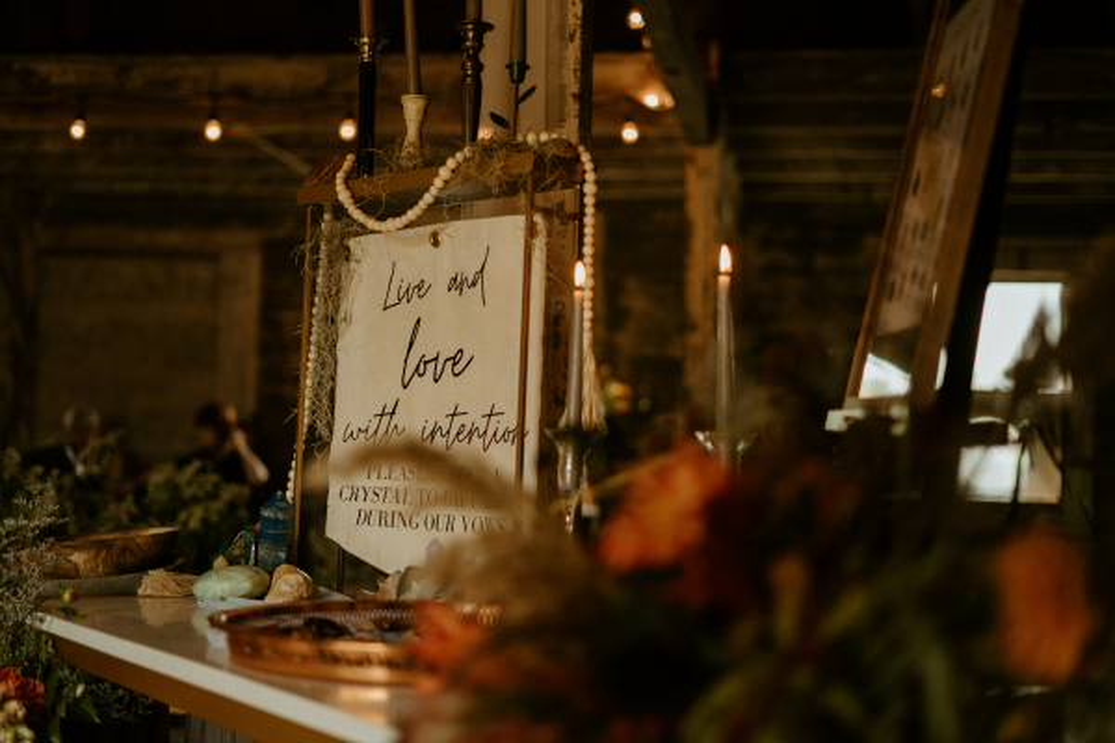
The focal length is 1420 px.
How long do you think the brass candlestick near [367, 101] is? A rough figure will do. Tell me briefly.
Answer: Probably 0.2 m.
Give an estimate of the overall length of the wooden tray near [329, 649]. A rough figure will do. Tell me briefly.
Answer: 0.3 m end to end.
Would the taper candle near [723, 340] make it through a 0.04 m-wide passage?
Answer: Yes.
